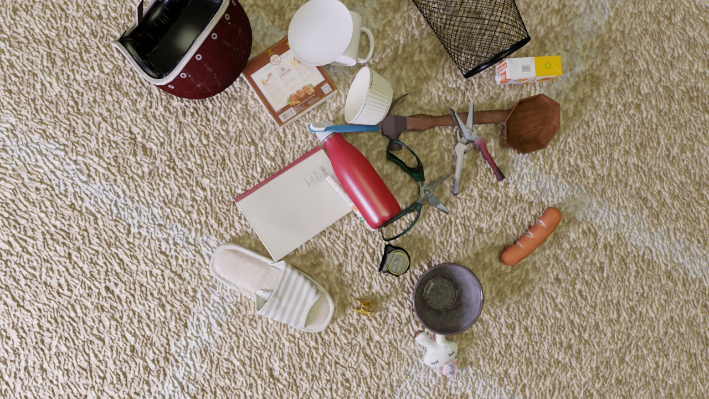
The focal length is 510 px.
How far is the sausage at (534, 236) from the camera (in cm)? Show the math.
Edge pixels: (504, 264), (559, 211)
Actual size parallel to the image plane: about 16.3 cm
Size in the image = sqrt((559 - 504)^2 + (264 - 211)^2) = 76 px
Distance from the camera = focal length * actual size / size in the image = 510 * 16.3 / 76 = 109.4 cm
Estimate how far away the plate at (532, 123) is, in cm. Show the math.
Edge pixels: (532, 96), (532, 152)
Actual size parallel to the image plane: about 11.7 cm
Size in the image = 152 - 96 = 56 px
Distance from the camera = focal length * actual size / size in the image = 510 * 11.7 / 56 = 106.6 cm
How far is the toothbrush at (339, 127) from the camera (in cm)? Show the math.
Edge pixels: (307, 127), (379, 127)
Actual size parallel to the image plane: about 14.3 cm
Size in the image = 379 - 307 = 72 px
Distance from the camera = focal length * actual size / size in the image = 510 * 14.3 / 72 = 101.3 cm
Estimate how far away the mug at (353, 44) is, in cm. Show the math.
Edge pixels: (357, 13), (338, 66)
Actual size parallel to the image plane: about 11.4 cm
Size in the image = sqrt((357 - 338)^2 + (66 - 13)^2) = 56 px
Distance from the camera = focal length * actual size / size in the image = 510 * 11.4 / 56 = 103.8 cm
